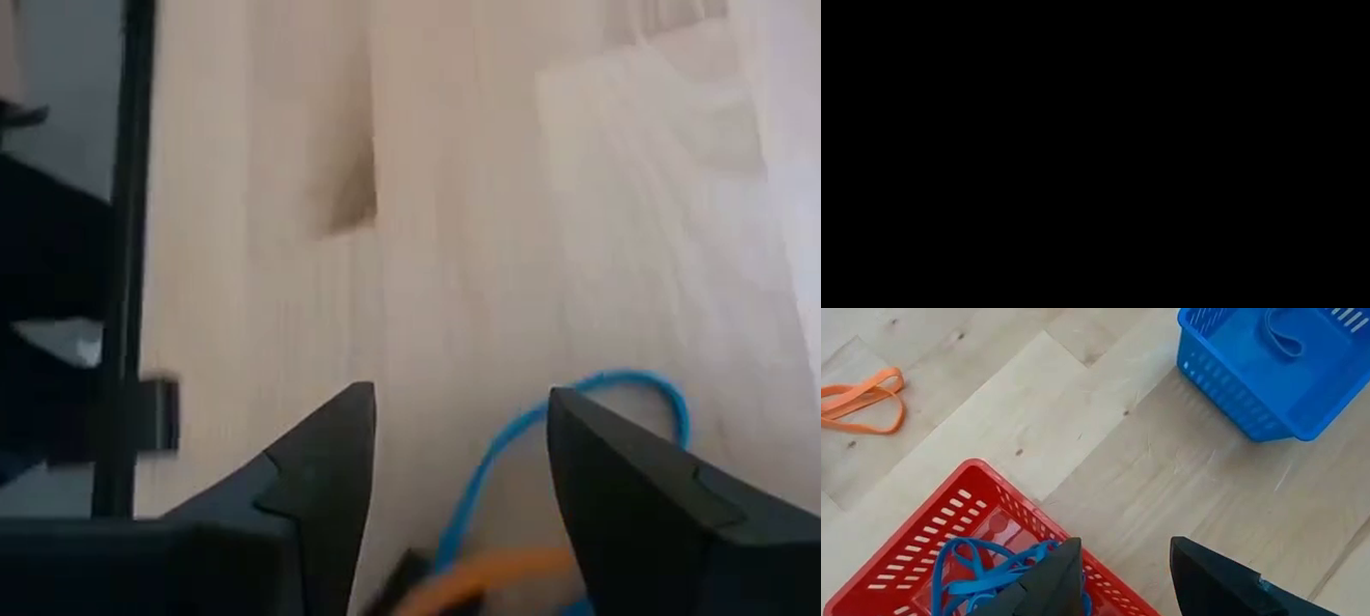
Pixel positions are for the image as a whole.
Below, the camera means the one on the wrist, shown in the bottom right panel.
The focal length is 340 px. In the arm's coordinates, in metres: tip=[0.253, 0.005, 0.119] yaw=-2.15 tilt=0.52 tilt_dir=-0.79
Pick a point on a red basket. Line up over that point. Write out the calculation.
Red basket: at (914, 566)
Where the gripper would land: (1097, 555)
Error right in the image: about -0.109 m
Error up in the image: about -0.008 m
Image right, in the arm's axes = (cos(yaw), sin(yaw)) = (cos(-2.15), sin(-2.15)) = (-0.547, -0.837)
Image up, in the arm's axes = (-sin(yaw), cos(yaw)) = (0.837, -0.547)
Move = error right * image right + error up * image up = -0.109 * (-0.547, -0.837) + (-0.008) * (0.837, -0.547) = (0.053, 0.096) m
Goal = tip + move = (0.253, 0.005) + (0.053, 0.096) = (0.306, 0.101) m
Distance to move = sqrt(0.053^2 + 0.096^2) = 0.110 m
Lined up before the move (within 0.02 m)? 0.110 >= 0.02, so no
